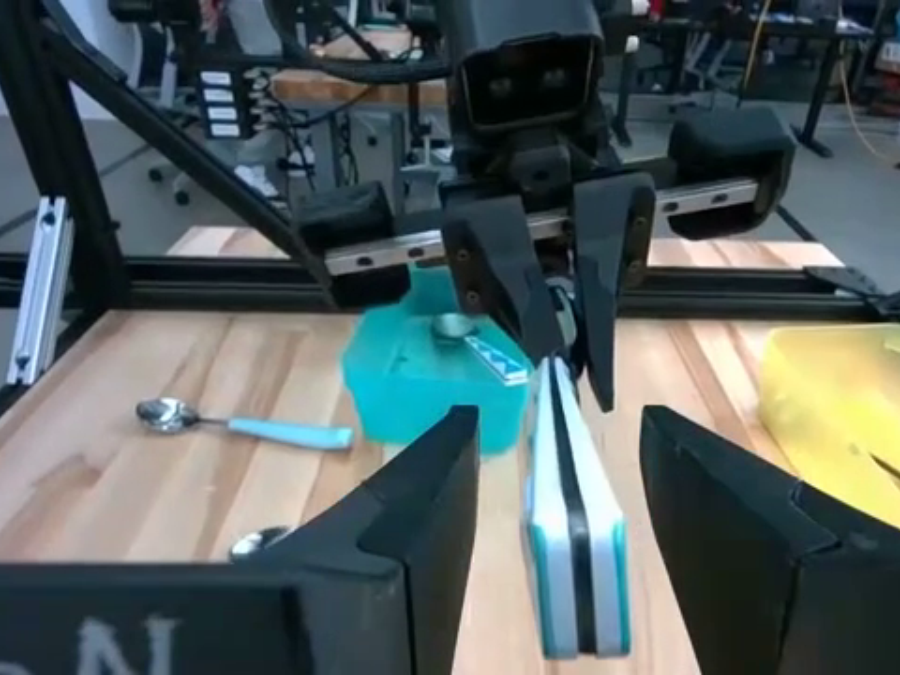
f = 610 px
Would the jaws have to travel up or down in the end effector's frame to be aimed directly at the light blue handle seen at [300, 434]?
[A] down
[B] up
A
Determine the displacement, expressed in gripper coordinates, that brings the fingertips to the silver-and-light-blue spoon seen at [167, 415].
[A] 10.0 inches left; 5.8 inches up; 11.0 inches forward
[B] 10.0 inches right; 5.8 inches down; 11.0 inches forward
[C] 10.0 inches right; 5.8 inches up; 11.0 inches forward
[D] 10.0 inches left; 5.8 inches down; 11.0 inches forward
D
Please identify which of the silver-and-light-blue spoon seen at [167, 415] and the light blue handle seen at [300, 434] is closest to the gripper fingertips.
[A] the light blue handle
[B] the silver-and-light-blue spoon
A
